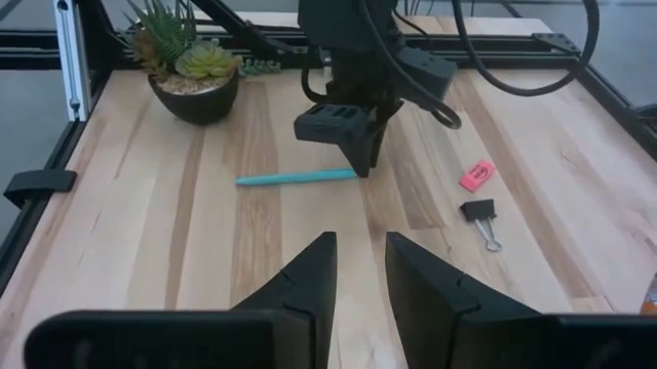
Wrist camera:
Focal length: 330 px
What direction, left or right, puts the gripper in line with the pink eraser?
=> right
Please estimate how far the pink eraser lies ahead of the gripper tips along its pointing axis.
=> 277 millimeters
